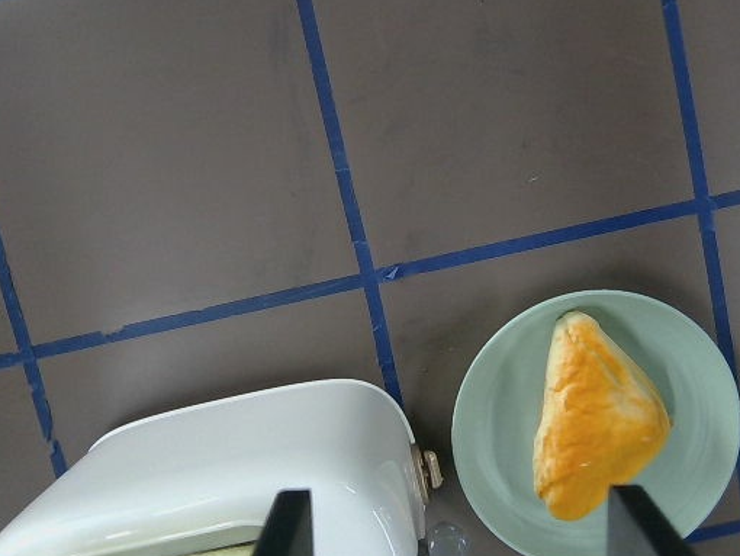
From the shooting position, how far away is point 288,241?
1.543 ft

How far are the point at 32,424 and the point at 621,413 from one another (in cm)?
41.0

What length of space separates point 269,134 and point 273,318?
0.419 feet

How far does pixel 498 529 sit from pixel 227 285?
0.835 ft

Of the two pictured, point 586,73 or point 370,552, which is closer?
point 370,552

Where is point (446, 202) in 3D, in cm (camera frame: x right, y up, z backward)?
(5.3, 5.2, -46.1)

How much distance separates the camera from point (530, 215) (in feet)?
1.509

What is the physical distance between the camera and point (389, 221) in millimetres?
465

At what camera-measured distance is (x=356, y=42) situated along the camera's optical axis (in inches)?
17.66

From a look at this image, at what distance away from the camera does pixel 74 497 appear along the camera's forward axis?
1.143 feet

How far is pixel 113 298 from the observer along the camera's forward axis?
48.1 centimetres

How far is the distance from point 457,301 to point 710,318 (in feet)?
0.594

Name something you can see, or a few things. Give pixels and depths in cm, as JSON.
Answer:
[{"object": "toaster", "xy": [203, 476], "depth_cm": 34.0}]

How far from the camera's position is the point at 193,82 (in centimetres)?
45.7

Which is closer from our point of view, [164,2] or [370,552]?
[370,552]

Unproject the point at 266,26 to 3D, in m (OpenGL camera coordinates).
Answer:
(-0.069, 0.167, -0.450)

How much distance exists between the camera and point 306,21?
1.470ft
